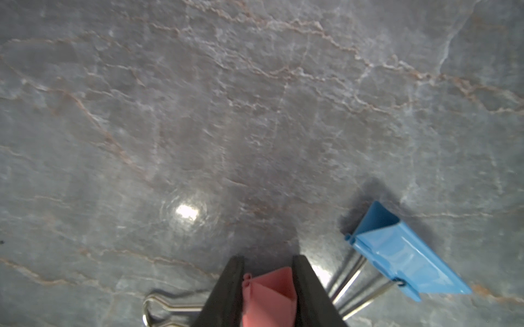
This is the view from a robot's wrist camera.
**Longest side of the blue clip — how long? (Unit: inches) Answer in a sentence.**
Physically, the blue clip is about 2.0 in in length.

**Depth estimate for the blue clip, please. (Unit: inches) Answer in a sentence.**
The distance from the camera to the blue clip comes out to 3.3 in.

